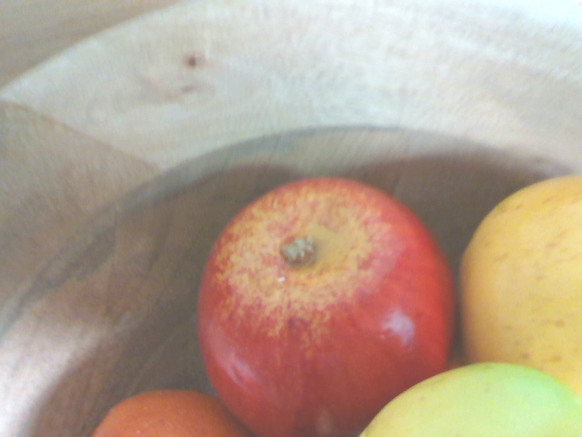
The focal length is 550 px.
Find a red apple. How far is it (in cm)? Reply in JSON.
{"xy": [326, 300], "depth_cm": 14.2}
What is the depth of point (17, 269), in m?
0.167
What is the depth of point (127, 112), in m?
0.155
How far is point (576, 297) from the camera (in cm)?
12.8
